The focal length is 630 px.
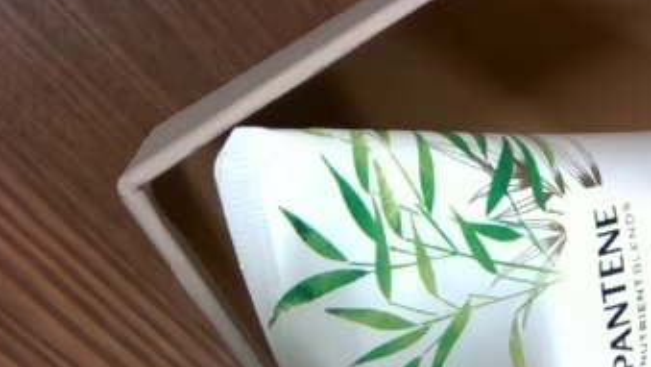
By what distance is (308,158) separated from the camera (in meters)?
0.098

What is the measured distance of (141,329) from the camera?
0.622 feet

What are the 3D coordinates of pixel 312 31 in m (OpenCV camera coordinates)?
(-0.004, -0.044, 0.187)

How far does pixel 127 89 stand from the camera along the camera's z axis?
0.587 ft

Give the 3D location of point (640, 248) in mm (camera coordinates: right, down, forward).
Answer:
(66, 14, 128)

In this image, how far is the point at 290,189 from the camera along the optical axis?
96 millimetres

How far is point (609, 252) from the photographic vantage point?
123 mm

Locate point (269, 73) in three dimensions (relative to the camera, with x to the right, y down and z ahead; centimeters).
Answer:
(-1.5, -2.9, 17.1)

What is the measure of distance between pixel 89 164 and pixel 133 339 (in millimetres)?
54

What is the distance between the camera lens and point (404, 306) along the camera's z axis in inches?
4.06

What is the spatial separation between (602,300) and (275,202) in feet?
0.233

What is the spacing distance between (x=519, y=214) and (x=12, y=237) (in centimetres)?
14.0

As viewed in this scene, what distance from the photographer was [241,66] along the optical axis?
18.5 cm

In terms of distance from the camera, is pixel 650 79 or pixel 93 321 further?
pixel 650 79

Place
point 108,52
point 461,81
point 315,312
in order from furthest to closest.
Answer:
point 461,81 > point 108,52 > point 315,312

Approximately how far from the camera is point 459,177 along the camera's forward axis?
11.2cm

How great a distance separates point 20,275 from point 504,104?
156 millimetres

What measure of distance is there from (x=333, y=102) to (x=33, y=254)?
9.7 cm

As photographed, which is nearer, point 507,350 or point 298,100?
point 507,350

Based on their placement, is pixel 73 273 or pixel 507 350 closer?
pixel 507 350

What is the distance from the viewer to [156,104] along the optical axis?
0.181 metres

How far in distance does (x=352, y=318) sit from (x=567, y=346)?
46 mm

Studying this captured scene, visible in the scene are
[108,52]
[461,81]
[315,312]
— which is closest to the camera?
[315,312]
